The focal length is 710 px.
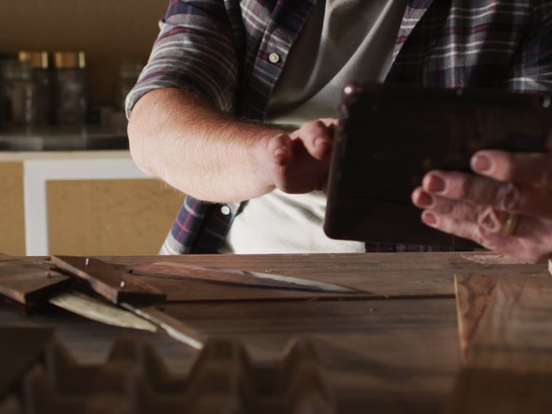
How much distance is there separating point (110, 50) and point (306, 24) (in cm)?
125

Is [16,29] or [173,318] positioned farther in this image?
[16,29]

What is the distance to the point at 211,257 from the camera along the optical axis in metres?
0.78

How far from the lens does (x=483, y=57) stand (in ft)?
3.71

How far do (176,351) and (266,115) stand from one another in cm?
74

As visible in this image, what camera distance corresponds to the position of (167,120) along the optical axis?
106 cm

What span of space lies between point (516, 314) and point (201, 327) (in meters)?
0.25

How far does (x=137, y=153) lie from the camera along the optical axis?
115cm

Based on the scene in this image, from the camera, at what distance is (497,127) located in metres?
0.59

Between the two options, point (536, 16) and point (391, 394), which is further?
point (536, 16)

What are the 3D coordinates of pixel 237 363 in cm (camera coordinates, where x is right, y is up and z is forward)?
(-2, -10, 45)

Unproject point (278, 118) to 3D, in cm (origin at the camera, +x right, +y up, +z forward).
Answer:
(0, 15, 123)

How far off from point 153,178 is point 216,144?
961 mm

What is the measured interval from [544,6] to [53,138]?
4.11 ft

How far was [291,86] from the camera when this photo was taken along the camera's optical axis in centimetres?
121

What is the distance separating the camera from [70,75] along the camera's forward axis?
7.22 ft

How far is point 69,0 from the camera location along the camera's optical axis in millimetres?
2231

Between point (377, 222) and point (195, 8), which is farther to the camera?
point (195, 8)

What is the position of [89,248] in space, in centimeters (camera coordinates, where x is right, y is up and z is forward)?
(-51, -12, 195)

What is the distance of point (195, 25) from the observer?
1.19 metres

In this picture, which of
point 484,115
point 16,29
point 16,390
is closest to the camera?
point 16,390

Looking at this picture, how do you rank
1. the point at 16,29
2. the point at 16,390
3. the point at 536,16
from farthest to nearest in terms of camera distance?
the point at 16,29 → the point at 536,16 → the point at 16,390

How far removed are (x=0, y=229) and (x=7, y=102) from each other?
1.76 ft
